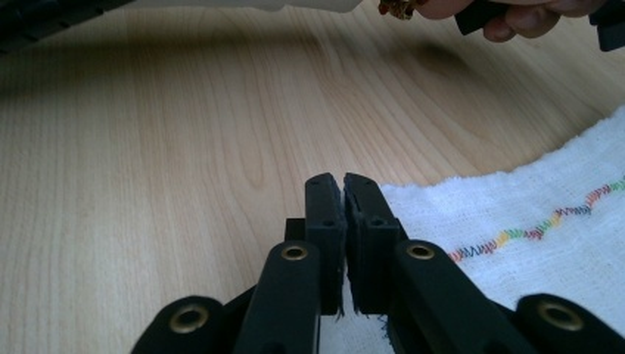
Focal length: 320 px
Checking: how far is the point at x=363, y=288 from my camera right now, in cm?
7.7 centimetres
Which would the camera see as farther away: the point at x=37, y=338 or the cloth at x=518, y=207?
The cloth at x=518, y=207
What's the distance from my viewpoint to the point at x=140, y=283, in cm?
11.1 centimetres
